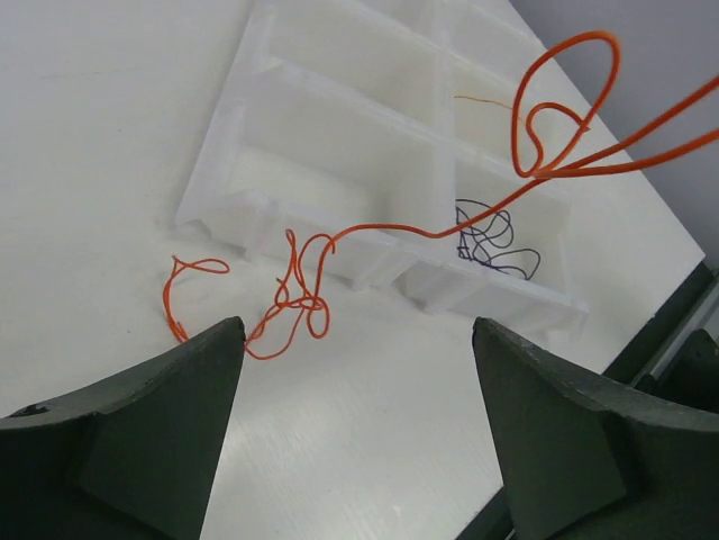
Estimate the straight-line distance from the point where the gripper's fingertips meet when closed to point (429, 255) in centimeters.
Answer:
16.9

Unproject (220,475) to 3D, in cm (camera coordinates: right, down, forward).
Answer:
(-8.6, 12.1, 26.7)

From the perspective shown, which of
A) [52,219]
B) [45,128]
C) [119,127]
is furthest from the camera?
[119,127]

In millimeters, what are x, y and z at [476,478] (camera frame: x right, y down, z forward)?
(89, 157, 341)

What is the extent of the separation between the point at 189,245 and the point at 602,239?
48.8cm

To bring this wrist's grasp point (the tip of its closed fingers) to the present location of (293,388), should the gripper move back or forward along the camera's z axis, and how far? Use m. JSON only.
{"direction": "forward", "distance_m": 0.159}

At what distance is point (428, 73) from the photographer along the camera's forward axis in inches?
16.24

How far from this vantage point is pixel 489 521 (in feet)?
1.091

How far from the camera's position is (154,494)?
0.087m

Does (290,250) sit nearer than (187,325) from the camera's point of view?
No

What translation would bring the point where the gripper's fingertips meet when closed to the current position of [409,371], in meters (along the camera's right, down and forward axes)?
(0.040, 0.059, 0.205)

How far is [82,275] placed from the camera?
280 mm

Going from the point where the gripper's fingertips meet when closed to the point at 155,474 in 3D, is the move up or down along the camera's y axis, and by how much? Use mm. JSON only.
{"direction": "down", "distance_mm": 22}

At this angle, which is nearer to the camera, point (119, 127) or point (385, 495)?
point (385, 495)

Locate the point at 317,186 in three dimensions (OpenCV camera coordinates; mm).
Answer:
(-39, -80, 390)

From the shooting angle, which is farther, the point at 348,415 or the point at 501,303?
the point at 501,303

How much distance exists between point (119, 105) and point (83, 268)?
141mm

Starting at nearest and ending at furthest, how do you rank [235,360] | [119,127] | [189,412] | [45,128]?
1. [189,412]
2. [235,360]
3. [45,128]
4. [119,127]

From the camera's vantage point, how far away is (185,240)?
12.56 inches

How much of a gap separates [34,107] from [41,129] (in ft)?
0.065

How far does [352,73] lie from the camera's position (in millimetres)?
441

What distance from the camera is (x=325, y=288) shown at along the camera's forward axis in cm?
35.2

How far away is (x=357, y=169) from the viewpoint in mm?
390

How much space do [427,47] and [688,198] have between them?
522 mm

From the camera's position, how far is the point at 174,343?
287 millimetres

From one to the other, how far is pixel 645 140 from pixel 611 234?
0.792 feet
